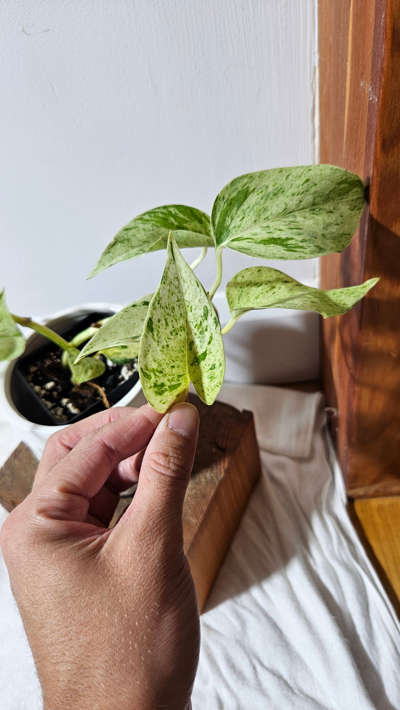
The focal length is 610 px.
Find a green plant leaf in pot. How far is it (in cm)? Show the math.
Pixel: (180, 338)
Edges: (171, 233), (181, 401)
Size in pixels = √((181 − 171)² + (401 − 233)²) = 168 px
Real size ≈ 7.6 cm
Depth = focal length × real size / size in pixels = 610 × 7.6 / 168 = 27.6 cm
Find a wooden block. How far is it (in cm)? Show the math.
Pixel: (217, 489)
Edges: (200, 610), (230, 406)
Size in pixels = √((230 − 200)² + (610 − 406)²) = 206 px
Real size ≈ 16.1 cm
Depth = focal length × real size / size in pixels = 610 × 16.1 / 206 = 47.7 cm
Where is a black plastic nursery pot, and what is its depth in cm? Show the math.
Pixel: (55, 384)
Edges: (11, 394), (136, 367)
Size in pixels = √((136 − 11)² + (394 − 367)²) = 128 px
Real size ≈ 9.8 cm
Depth = focal length × real size / size in pixels = 610 × 9.8 / 128 = 46.7 cm
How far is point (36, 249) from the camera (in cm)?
53.7
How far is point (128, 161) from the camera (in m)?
0.470
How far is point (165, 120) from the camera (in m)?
0.446
